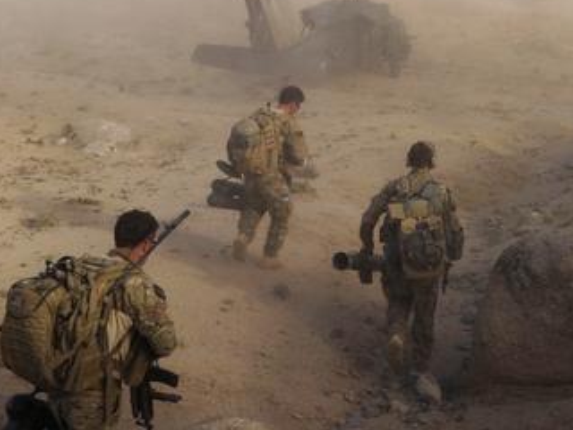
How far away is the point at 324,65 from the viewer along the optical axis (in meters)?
19.7

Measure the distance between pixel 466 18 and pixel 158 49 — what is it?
10.7 meters

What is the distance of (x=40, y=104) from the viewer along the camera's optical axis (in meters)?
17.3

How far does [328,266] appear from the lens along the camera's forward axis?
8824 millimetres

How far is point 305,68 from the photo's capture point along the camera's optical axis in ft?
65.9

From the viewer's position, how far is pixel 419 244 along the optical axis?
20.5 feet

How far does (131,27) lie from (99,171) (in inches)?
716

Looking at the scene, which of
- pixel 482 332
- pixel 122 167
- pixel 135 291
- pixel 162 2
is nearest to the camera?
pixel 135 291

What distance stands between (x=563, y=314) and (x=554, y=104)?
13.2m

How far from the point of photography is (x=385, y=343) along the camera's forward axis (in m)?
6.78

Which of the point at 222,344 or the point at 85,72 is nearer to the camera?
the point at 222,344

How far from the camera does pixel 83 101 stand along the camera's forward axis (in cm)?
1746

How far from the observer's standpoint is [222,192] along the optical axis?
28.0 feet

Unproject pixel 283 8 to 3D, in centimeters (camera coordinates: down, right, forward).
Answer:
(-534, -7, 2173)

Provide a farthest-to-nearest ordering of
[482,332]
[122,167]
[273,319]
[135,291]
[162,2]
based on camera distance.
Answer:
[162,2] → [122,167] → [273,319] → [482,332] → [135,291]

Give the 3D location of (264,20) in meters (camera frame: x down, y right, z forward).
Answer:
(-4.82, -0.56, 20.85)

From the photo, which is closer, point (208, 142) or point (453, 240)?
point (453, 240)

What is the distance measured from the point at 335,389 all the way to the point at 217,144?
830cm

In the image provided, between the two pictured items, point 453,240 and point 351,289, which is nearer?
point 453,240

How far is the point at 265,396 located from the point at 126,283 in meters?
2.56

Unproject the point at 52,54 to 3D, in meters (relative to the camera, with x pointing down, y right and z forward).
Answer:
(-4.74, -6.92, 24.79)

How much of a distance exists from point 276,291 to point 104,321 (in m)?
4.35

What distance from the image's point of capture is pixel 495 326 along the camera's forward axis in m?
6.03
